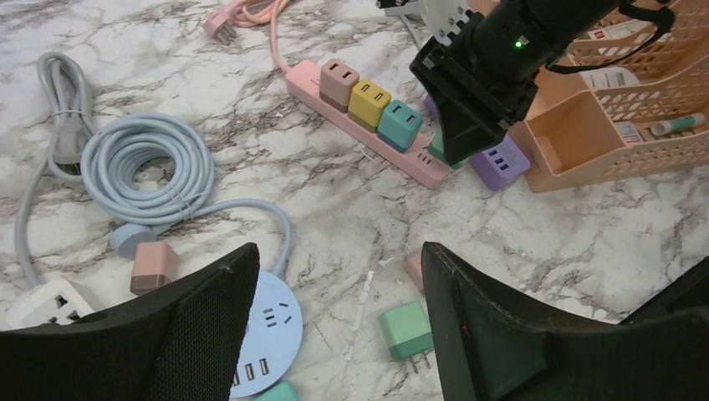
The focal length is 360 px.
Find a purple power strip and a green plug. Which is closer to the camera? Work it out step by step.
Purple power strip: pixel (501, 163), depth ~ 42.9 cm
Green plug: pixel (405, 323), depth ~ 33.4 cm
Compare the depths: 33.4 < 42.9
Closer to the camera: green plug
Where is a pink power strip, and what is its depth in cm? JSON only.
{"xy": [417, 163], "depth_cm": 41.4}
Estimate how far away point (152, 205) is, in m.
0.339
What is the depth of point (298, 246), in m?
0.380
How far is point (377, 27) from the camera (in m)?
0.548
